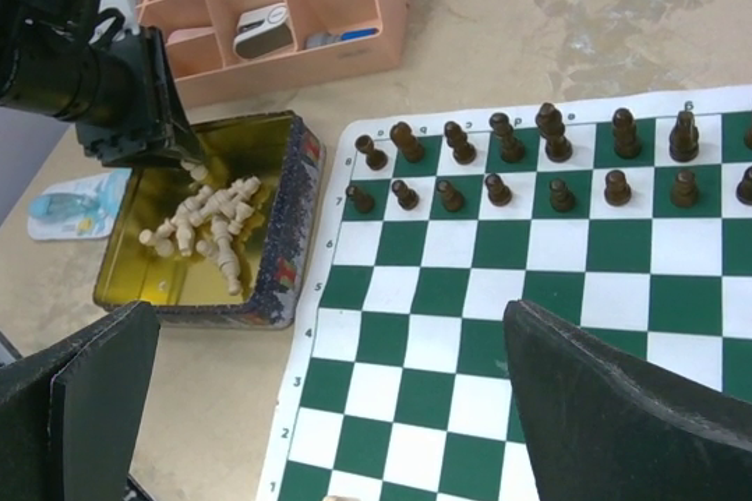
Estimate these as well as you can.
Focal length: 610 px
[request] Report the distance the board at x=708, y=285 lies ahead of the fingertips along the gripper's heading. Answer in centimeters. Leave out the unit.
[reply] 11.8
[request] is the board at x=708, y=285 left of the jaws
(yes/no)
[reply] No
